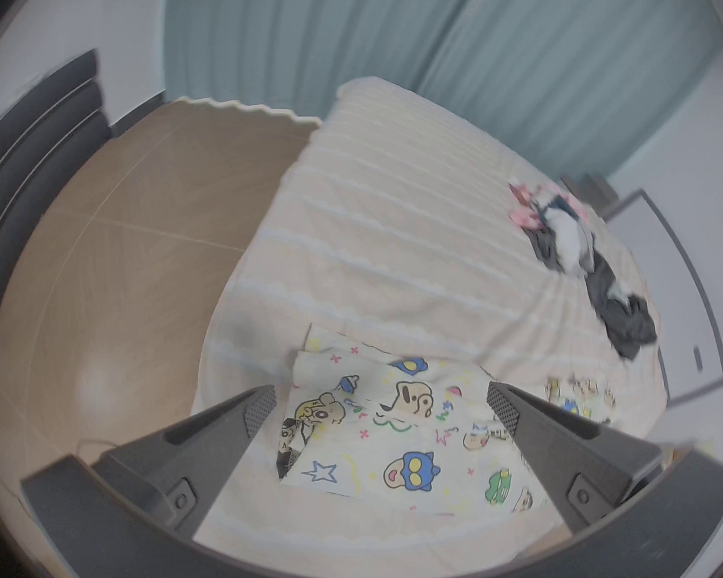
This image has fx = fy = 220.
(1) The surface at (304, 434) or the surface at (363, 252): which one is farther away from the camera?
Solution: surface at (363, 252)
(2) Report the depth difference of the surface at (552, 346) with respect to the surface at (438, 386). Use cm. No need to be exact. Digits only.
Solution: 12
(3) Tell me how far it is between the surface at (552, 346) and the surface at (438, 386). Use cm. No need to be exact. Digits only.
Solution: 30
